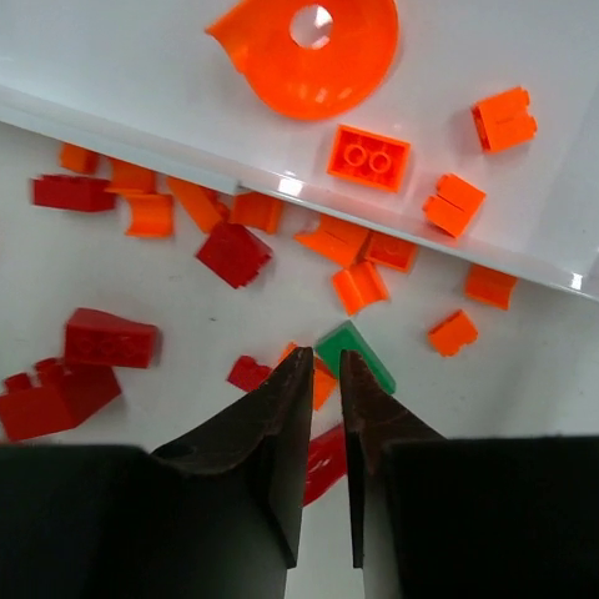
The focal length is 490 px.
[request] Scanning this image right to left, as in Arabic, would you reach the tray at pixel x=117, y=77 after or before the centre?
[reply] after
[request] Should the camera pan right to bring the tray at pixel x=117, y=77 to the centre of the shot?
[reply] no
